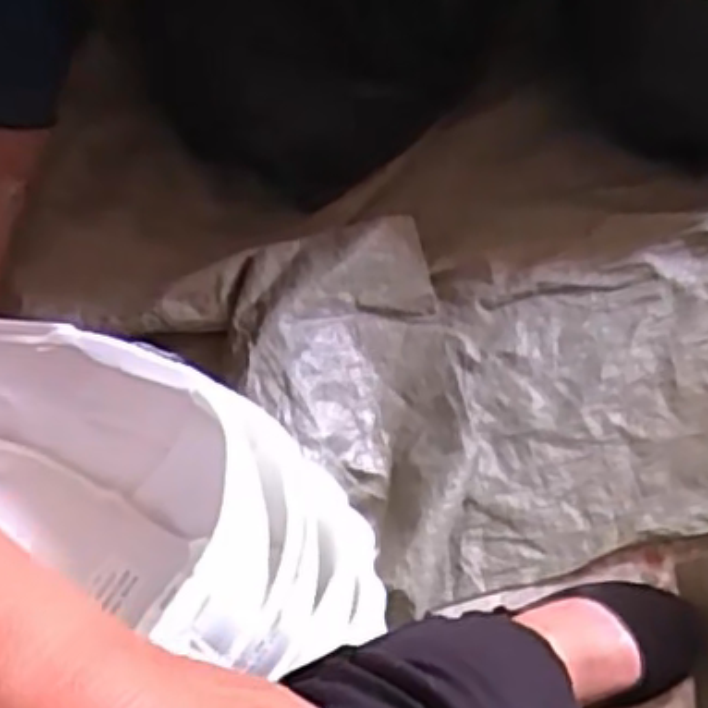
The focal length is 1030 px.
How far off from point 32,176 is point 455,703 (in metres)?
0.825

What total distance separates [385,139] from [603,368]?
0.314m

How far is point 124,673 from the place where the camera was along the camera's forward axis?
24.5cm

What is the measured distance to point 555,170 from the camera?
1044 mm

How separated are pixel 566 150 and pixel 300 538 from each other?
25.49 inches

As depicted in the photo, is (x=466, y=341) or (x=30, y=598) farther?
(x=466, y=341)

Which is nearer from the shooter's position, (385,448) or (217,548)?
(217,548)

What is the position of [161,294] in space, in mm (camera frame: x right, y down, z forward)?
(-174, -55, 941)

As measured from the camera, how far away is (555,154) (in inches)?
41.15

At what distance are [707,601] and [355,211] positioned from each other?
462 mm

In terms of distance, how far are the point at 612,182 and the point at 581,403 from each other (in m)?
0.260

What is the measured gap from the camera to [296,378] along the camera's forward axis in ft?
2.867

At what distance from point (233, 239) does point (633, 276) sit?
1.279ft

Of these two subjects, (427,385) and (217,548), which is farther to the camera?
(427,385)

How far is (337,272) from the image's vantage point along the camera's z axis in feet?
3.080

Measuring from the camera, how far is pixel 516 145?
1.039m

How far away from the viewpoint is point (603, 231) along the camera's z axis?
1031 mm

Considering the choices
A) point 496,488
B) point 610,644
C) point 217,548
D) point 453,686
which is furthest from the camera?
point 496,488

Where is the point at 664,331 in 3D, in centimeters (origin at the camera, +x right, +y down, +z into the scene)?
(29.5, -2.2, 97.5)

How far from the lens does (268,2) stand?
38.80 inches

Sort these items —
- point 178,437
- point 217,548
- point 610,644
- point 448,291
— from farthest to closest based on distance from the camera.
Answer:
point 448,291 → point 610,644 → point 178,437 → point 217,548

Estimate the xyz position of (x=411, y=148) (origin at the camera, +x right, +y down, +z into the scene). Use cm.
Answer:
(5.8, -20.8, 103.0)

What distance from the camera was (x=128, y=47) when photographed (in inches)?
40.97
